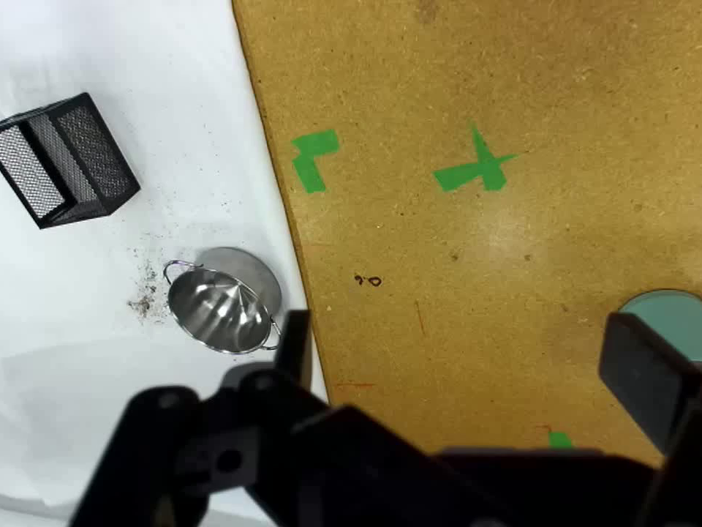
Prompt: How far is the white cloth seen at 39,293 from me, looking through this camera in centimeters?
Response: I'd say 73.5 cm.

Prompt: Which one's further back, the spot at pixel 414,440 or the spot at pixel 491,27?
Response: The spot at pixel 414,440 lies farther out.

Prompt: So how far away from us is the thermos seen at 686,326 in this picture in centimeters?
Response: Its depth is about 46.4 cm.

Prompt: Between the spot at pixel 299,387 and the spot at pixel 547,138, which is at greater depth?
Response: That's the spot at pixel 547,138.

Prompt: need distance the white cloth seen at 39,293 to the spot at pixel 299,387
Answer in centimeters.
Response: Best guess: 74.5 cm.

